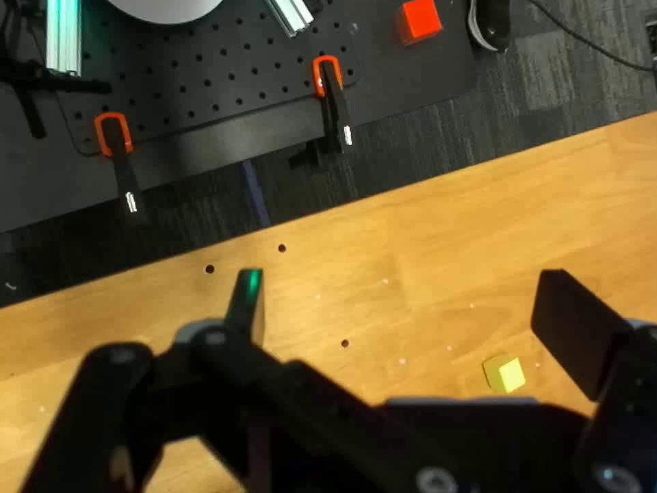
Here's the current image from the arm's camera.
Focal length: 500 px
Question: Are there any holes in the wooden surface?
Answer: Yes, a few small ones

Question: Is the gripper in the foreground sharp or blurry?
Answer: Somewhat blurry

Question: Would you say the point at (139, 155) lies more than 31 cm from where the camera is? Reply YES or NO.
Answer: YES

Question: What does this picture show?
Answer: A black gripper is seen above a light wooden surface with a small yellow block on it, beside a dark table that holds a perforated board, orange-and-black clamps and a red block.

Question: the point at (333, 190) or the yellow block at pixel (504, 374) nearer to camera
Answer: yellow block at pixel (504, 374)

